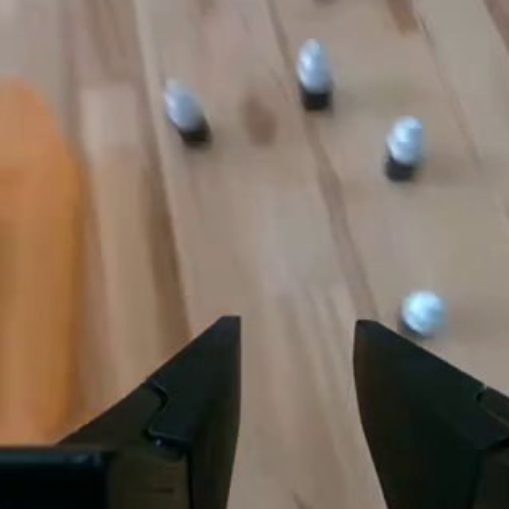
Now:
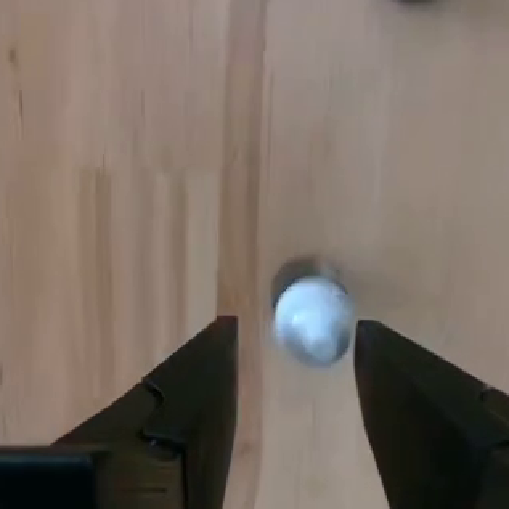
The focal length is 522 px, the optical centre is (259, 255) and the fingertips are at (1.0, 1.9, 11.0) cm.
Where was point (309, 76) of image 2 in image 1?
[372, 227]
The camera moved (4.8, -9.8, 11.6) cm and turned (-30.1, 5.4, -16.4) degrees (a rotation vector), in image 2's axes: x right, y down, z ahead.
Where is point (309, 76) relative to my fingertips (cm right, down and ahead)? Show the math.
Same point in image 1: (372, 227)
Lens distortion: small
With the camera's turn undone = (372, 227) rotated by (30.1, -5.4, 16.4) degrees = (383, -44)
Shift in y = -44 - 76 = -120 px
Pixels from centre = -44 - 255 = -299 px
Depth = (focal length * move down - pixels from centre * move ahead) / shift = (522 * (-9.8) - (-299) * 11.6) / (-120) = (-5115.6 - (-3468.4)) / (-120) = -1647.2 / (-120) = 13.7 cm
Right of the camera = (x - centre x) * depth / focal length = (309 - 259) * 13.7 / 522 = 1.3 cm
Down from the camera = (y - centre y) * depth / focal length = (76 - 255) * 13.7 / 522 = -4.7 cm
Offset = (right, down, depth) - fingertips = (1.3, -4.7, 13.7) - (1.0, 1.9, 11.0) = (0.3, -6.6, 2.7) cm
Between the fingers? no
